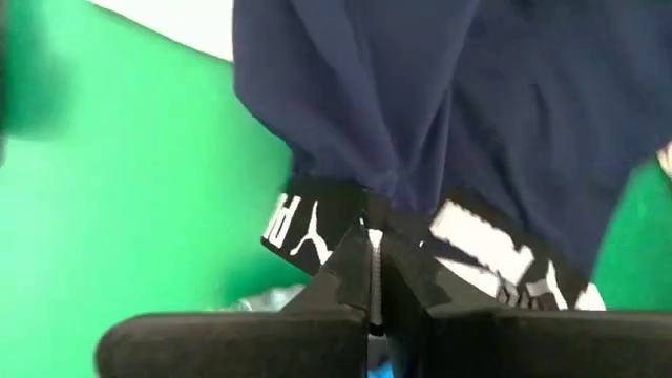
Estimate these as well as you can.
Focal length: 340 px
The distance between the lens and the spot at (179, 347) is 0.036 m.
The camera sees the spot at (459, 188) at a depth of 0.230 m.
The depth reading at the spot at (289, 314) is 0.036 m.
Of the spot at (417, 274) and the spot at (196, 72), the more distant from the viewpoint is the spot at (196, 72).
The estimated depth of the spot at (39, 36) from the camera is 0.195 m.
